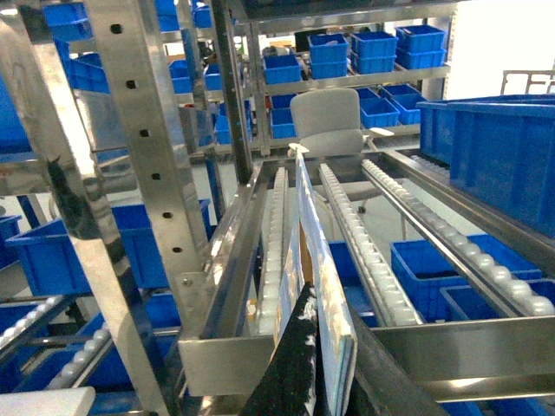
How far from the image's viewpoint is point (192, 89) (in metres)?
0.979

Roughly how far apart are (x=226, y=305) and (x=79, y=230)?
7.56 inches

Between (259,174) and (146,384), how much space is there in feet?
2.184

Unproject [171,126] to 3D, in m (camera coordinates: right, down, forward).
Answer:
(-0.127, -0.099, 0.380)

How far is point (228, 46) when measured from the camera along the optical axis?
90.6 centimetres

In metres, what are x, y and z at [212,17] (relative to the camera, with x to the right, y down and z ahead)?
(-0.191, -0.508, 0.885)

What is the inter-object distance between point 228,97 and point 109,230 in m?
0.641

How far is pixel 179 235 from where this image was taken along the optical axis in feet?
1.414

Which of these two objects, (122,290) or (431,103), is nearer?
(122,290)

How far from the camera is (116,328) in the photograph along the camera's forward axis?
45.1 cm

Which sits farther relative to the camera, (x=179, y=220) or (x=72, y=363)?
(x=72, y=363)

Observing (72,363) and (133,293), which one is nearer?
(133,293)

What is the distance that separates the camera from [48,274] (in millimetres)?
933

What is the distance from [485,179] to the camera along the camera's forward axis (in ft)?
2.128

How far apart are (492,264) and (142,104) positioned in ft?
1.605

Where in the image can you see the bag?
(316,261)

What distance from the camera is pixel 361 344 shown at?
2.78 inches

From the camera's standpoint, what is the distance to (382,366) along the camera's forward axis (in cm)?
6.6
